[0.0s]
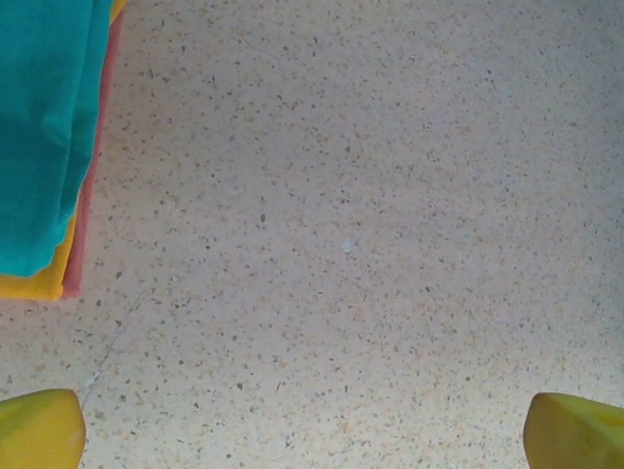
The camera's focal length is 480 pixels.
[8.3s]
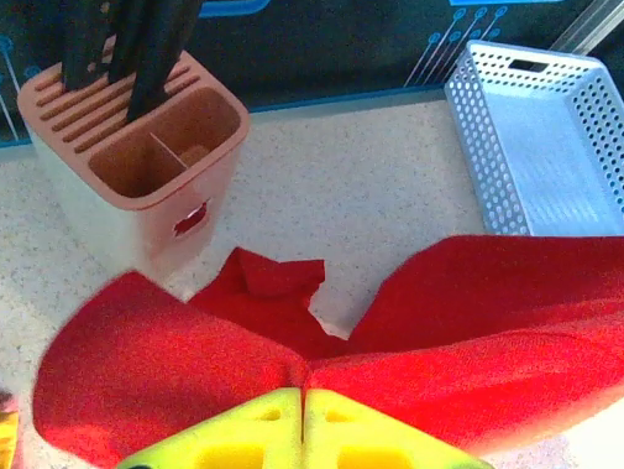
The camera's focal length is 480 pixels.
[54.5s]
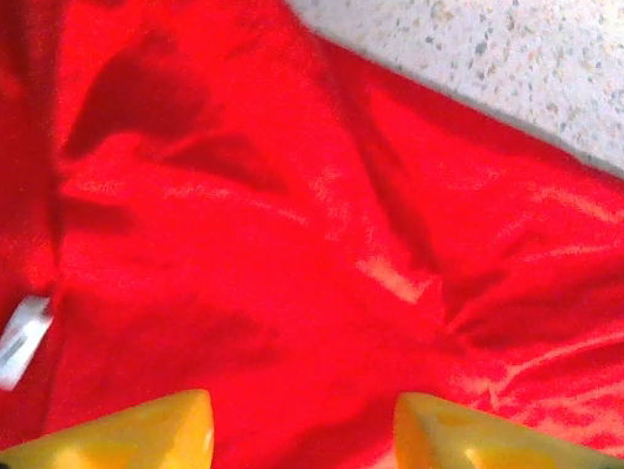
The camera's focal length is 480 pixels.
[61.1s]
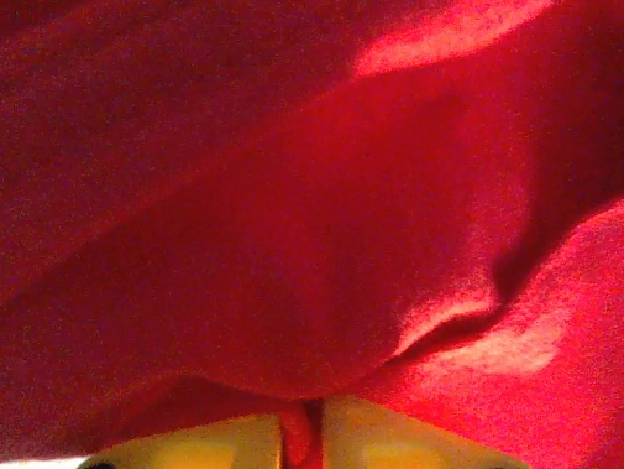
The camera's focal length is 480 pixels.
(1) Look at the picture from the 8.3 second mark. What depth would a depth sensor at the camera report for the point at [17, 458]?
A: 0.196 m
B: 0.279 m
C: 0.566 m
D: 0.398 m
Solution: D
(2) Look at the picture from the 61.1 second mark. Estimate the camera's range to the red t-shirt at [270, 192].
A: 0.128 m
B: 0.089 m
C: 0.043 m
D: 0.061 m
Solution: B
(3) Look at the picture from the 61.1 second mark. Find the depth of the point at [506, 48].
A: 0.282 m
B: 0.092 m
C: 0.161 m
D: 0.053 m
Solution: B
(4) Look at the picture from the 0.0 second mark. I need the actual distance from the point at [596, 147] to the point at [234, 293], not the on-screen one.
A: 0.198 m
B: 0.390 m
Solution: B
